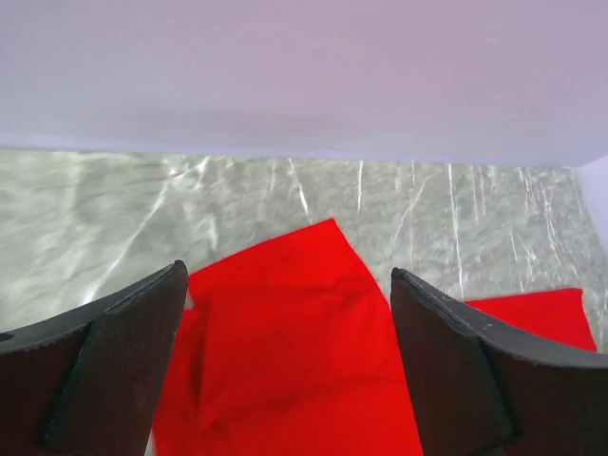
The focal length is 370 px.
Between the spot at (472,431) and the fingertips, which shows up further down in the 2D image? The spot at (472,431).
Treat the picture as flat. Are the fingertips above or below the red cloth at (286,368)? Above.
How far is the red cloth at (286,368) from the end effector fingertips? 0.189m.
